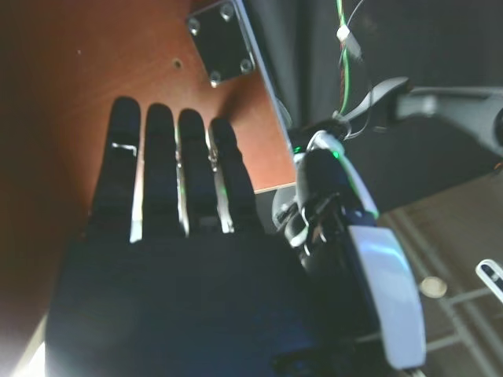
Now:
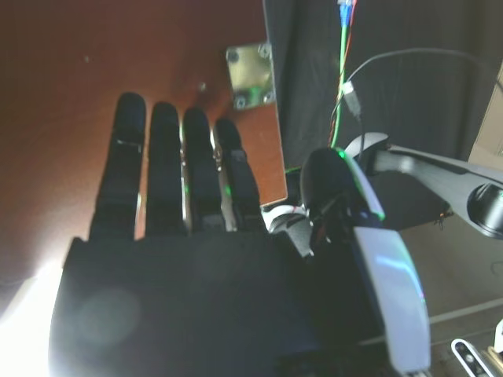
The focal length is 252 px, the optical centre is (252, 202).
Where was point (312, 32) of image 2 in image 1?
out of view
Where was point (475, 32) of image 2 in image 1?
out of view
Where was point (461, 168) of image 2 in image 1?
[486, 93]
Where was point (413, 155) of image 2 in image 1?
[435, 93]
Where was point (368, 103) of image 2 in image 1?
[390, 57]
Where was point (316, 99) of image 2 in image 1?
[334, 62]
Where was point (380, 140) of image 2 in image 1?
[397, 85]
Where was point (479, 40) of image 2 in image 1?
out of view
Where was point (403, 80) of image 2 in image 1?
[427, 25]
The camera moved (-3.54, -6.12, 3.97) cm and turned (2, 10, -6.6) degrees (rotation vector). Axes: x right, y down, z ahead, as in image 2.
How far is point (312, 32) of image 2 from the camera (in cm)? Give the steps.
Match in image 1: out of view, so can't triangulate
Depth ≈ 66.5 cm
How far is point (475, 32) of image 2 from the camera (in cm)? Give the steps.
Match in image 1: out of view, so can't triangulate
Depth ≈ 79.1 cm
